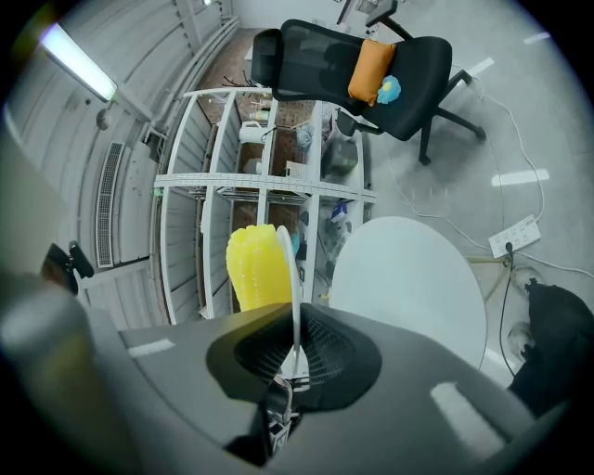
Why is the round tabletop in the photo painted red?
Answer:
The round tabletop is not red; it is white.
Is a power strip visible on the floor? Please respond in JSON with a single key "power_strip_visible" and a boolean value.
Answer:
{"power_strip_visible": true}
Looking at this photo, what's the depth of point (x=359, y=211)?
Answer:
around 115.1 centimetres
Would you say point (x=326, y=217) sits under 400 centimetres away from the camera? Yes or no?
Answer:
yes
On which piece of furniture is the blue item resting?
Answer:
The blue item is resting on the black office chair.
Which object has the greater depth, the table seen at (x=414, y=277) or point (x=186, y=276)?
Answer:
point (x=186, y=276)
